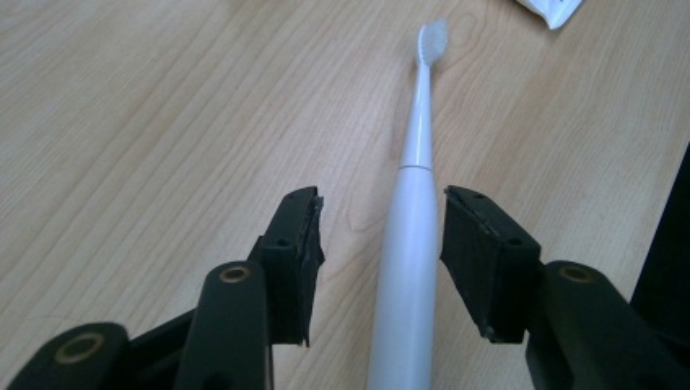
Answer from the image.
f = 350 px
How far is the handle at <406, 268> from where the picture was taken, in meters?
Approximately 0.146 meters.
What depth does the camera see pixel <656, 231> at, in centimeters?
Approximately 16.9 centimeters.
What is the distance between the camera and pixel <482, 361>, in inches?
Approximately 6.1 inches.
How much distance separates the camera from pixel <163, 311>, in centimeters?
Approximately 16.1 centimeters.
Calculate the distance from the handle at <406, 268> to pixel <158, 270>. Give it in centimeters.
Approximately 11.5 centimeters.
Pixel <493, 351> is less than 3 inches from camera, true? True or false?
False.
